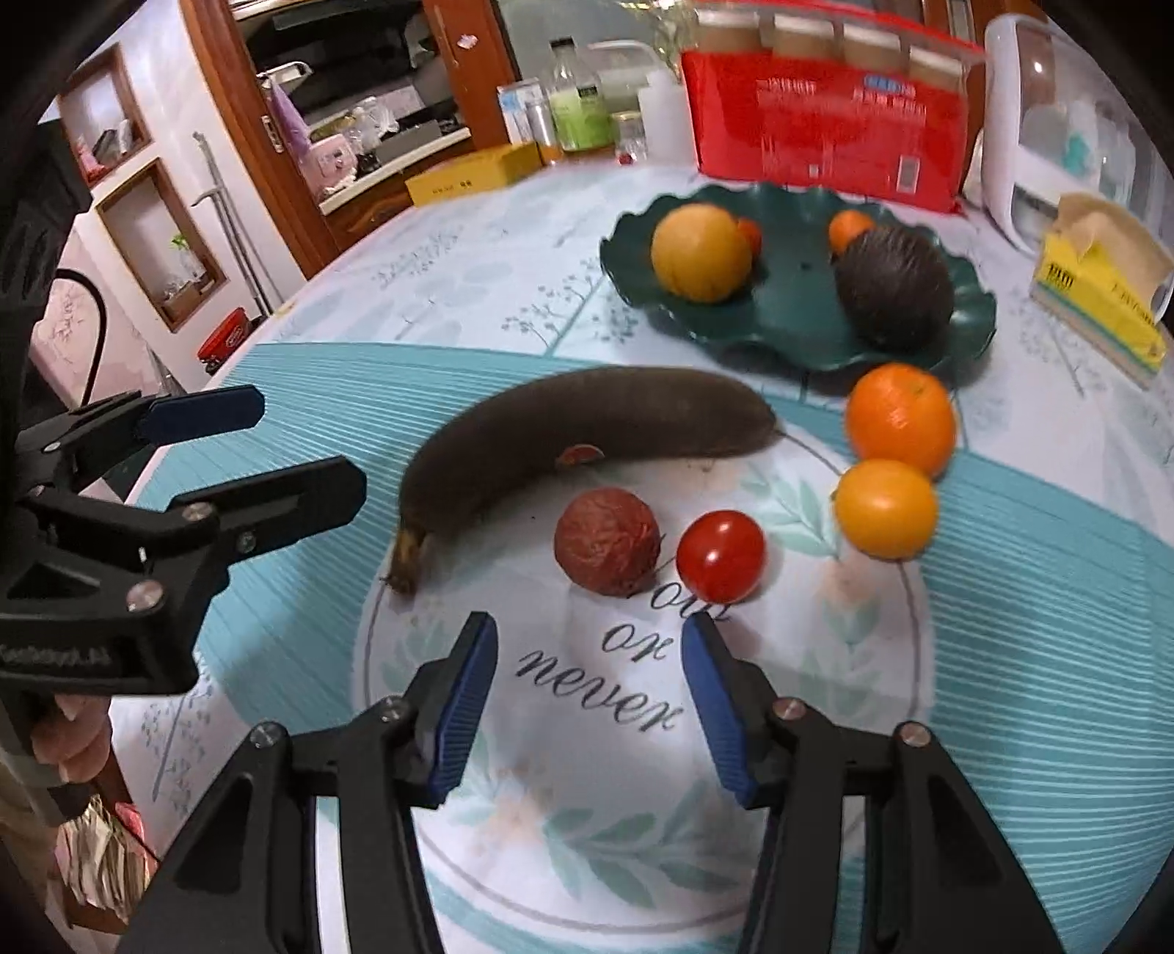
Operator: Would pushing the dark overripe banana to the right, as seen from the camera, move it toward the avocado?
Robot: yes
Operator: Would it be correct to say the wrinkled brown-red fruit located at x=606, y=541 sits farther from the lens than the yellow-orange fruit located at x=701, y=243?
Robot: no
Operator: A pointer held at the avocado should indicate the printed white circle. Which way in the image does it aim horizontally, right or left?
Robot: left
